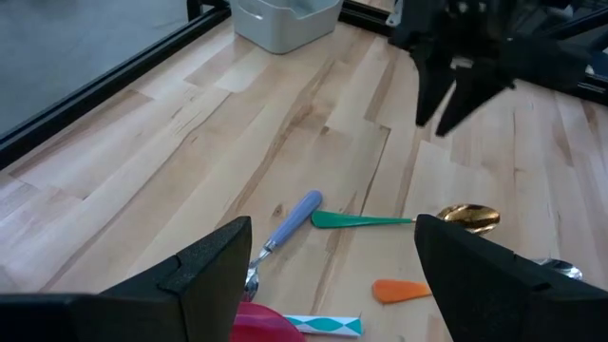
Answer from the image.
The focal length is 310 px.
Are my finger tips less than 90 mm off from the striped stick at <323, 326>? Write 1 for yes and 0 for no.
0
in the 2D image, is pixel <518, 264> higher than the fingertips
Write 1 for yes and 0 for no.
0
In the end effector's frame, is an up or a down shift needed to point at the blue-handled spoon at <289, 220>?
down
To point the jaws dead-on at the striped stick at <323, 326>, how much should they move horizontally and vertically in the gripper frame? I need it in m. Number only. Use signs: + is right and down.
[0.003, 0.149]
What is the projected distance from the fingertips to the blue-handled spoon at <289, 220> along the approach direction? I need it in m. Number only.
0.182
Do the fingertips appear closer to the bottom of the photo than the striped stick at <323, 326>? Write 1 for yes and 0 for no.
0
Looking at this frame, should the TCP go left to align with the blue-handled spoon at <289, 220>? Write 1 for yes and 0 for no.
1
